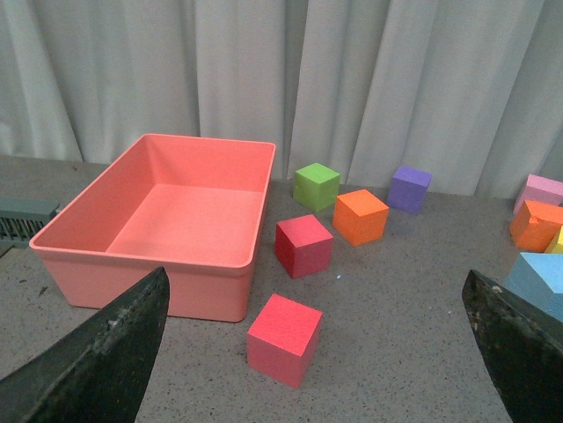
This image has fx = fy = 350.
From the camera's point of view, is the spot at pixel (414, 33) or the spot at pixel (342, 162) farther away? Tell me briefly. It would be the spot at pixel (342, 162).
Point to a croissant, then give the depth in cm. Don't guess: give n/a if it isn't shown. n/a
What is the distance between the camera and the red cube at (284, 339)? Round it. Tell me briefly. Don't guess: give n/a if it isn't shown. About 34 cm from the camera.
